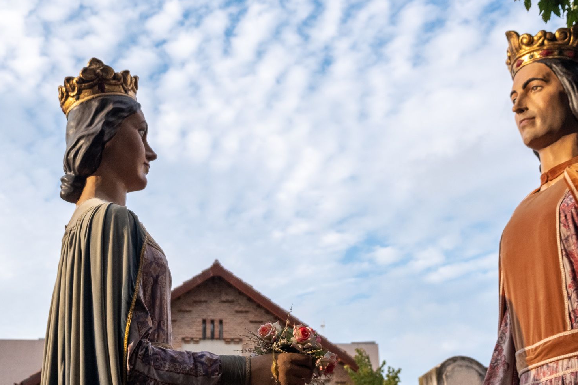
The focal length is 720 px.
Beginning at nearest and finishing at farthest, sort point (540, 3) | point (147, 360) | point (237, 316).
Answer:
point (147, 360) < point (540, 3) < point (237, 316)

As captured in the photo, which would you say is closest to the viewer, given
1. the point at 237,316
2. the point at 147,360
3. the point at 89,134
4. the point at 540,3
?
the point at 147,360

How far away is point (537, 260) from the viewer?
3362mm

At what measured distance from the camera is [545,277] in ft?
10.8

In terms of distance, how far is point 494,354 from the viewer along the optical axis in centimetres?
367

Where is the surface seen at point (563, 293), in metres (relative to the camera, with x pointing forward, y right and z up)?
(3.16, 1.21, -0.44)

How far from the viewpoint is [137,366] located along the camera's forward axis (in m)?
2.83

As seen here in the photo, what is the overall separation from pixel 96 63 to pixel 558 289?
2541 mm

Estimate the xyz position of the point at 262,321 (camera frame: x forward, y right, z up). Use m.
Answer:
(21.78, -0.81, -3.88)

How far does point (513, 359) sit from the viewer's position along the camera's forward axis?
3564 millimetres

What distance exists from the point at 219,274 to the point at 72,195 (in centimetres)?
1871

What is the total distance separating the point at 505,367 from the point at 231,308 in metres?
18.9

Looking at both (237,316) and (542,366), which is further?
(237,316)

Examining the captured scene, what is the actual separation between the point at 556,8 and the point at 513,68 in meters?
0.81

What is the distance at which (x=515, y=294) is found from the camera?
349 centimetres

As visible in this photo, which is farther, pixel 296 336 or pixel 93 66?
pixel 93 66

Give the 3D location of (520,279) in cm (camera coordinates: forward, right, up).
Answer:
(347, 112, -42)

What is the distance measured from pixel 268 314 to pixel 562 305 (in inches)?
758

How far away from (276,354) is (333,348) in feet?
55.9

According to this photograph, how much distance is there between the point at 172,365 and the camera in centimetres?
286

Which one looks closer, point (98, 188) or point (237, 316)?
point (98, 188)

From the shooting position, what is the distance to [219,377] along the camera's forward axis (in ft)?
9.66

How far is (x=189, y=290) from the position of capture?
21.9 meters
